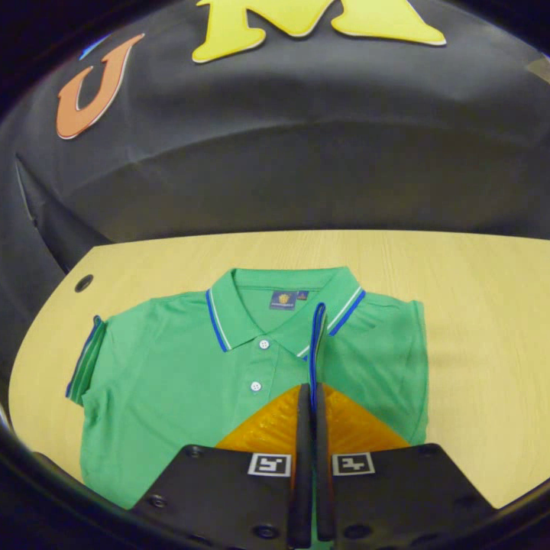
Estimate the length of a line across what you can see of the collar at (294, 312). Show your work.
Physical span: about 15.2 cm
Edges: (210, 314), (352, 311)
Apparent span = sqrt((352 - 210)^2 + (314 - 311)^2) = 142 px
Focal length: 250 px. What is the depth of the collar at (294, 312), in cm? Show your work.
Distance = focal length * physical span / apparent span = 250 * 15.2 / 142 = 26.8 cm
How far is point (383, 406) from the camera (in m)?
0.166
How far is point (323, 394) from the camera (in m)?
0.122
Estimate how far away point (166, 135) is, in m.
0.255
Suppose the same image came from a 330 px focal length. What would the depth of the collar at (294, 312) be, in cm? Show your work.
Distance = focal length * physical span / apparent span = 330 * 15.2 / 142 = 35.3 cm
